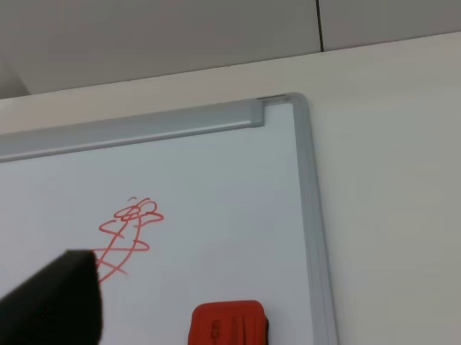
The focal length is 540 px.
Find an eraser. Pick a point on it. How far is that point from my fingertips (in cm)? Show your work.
Where the fingertips would meet: at (287, 268), depth ≈ 12.0 cm
Eraser: at (231, 322), depth ≈ 40.2 cm
Ahead = object depth − fingertip depth = 40.2 − 12.0 = 28.2 cm
Right of the fingertips ≈ -3.5 cm
Down from the fingertips ≈ 11.0 cm
Straight-line distance = √(ahead² + right² + down²) = √(28.2² + (-3.5)² + 11.0²) = 30.5 cm
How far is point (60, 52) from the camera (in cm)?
69.2
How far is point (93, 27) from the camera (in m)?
0.669
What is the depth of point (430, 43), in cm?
66.7
